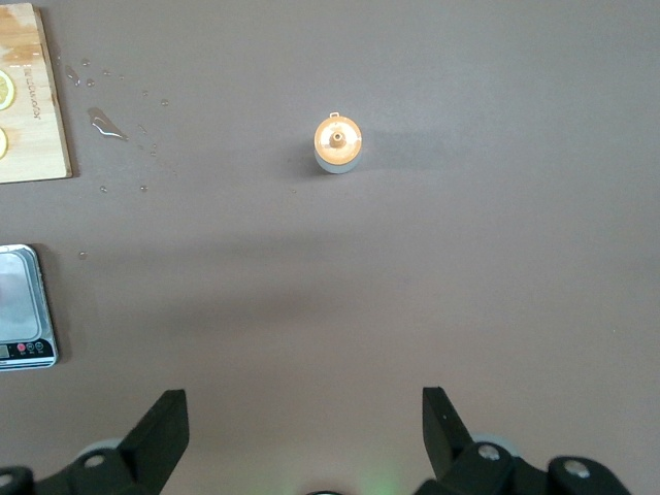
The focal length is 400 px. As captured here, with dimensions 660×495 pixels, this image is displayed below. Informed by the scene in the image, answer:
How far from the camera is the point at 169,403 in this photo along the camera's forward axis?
0.135 metres

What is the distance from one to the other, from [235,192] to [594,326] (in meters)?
0.603

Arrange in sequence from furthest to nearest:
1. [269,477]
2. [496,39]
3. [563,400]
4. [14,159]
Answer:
[269,477] → [563,400] → [14,159] → [496,39]

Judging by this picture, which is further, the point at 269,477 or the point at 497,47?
the point at 269,477

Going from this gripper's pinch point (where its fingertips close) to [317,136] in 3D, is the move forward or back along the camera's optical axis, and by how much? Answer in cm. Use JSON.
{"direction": "forward", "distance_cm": 29.2}

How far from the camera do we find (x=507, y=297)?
2.053 ft

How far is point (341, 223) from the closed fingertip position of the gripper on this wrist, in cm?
46.0

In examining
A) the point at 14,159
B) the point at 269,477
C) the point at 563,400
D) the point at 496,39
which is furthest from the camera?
the point at 269,477

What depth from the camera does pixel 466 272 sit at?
62.0 cm

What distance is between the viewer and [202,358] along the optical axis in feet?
2.166

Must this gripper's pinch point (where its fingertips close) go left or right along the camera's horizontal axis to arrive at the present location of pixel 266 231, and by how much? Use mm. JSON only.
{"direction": "left", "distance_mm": 91}

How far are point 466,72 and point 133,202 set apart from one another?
0.534 meters

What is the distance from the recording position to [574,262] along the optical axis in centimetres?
61.2

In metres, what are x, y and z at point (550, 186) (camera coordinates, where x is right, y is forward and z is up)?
(0.325, 0.592, 0.094)

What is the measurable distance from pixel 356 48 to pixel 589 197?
409 millimetres

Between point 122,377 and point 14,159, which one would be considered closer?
point 14,159

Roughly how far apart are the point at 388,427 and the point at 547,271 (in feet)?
1.191

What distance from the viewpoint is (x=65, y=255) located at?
2.084 ft

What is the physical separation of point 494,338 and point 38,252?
2.447ft

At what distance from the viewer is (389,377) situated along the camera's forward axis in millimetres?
657

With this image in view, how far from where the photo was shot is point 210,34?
568 millimetres

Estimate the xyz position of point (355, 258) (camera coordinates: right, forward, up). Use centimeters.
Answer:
(3.5, 62.2, -1.4)

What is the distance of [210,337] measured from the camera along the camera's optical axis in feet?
2.143

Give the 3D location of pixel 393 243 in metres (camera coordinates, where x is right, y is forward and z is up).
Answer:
(0.094, 0.616, 0.008)

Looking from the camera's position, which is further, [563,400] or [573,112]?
[563,400]

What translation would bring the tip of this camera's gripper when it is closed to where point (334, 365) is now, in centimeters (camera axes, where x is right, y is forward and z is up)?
(1.4, 49.2, -13.2)

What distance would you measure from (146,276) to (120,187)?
0.478 feet
